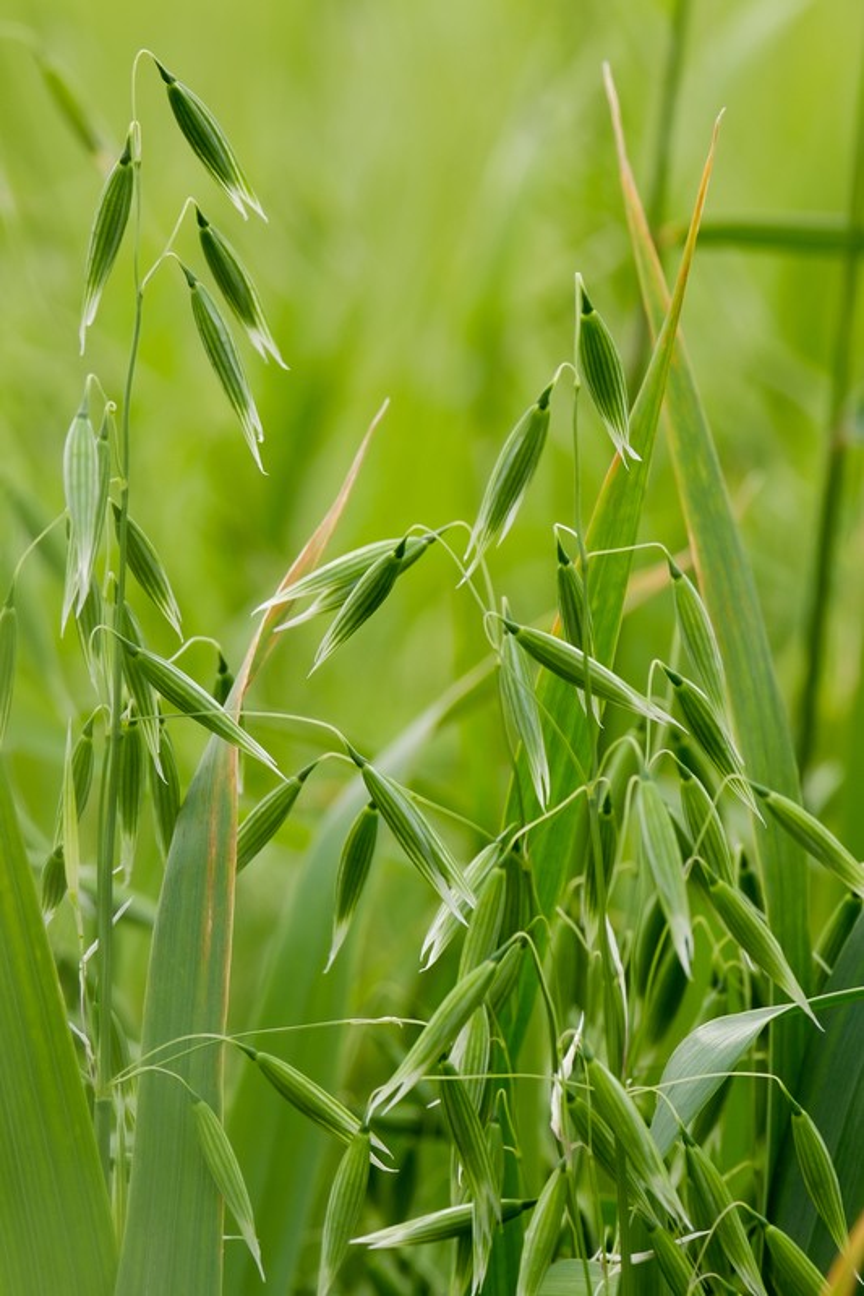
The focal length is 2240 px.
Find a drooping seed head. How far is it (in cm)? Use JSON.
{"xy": [107, 231], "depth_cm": 24.5}
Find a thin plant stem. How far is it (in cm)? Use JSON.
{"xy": [111, 755], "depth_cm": 24.3}
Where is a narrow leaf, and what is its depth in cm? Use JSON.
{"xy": [705, 1066], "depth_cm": 24.5}
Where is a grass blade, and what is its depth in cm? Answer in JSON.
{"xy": [730, 613], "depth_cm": 28.6}
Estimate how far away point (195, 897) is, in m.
0.250
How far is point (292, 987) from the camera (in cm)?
30.3
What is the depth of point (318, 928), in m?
0.310
